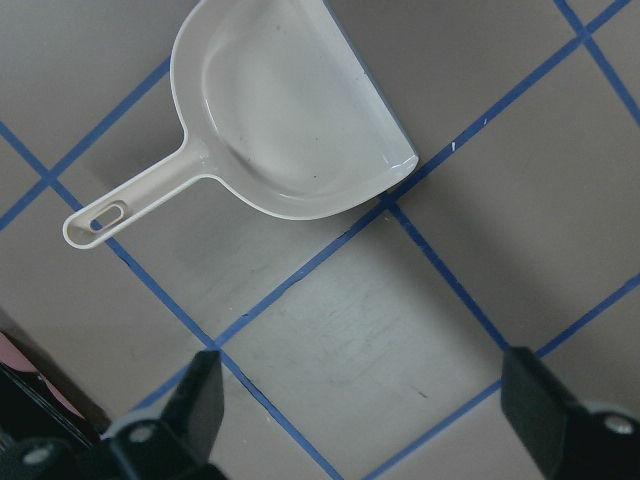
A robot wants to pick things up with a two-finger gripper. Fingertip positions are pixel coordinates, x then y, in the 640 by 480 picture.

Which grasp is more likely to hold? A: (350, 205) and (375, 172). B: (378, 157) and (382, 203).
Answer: B

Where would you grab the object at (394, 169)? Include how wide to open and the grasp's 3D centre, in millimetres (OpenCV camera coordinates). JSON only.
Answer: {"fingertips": [[350, 175], [367, 207]], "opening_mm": 35, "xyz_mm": [30, -45, 452]}

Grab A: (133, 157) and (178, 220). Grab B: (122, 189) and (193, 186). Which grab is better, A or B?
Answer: A

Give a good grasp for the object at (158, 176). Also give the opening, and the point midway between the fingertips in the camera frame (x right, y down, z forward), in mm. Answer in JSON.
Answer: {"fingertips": [[144, 158], [173, 215]], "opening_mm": 56, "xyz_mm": [-150, -46, 416]}

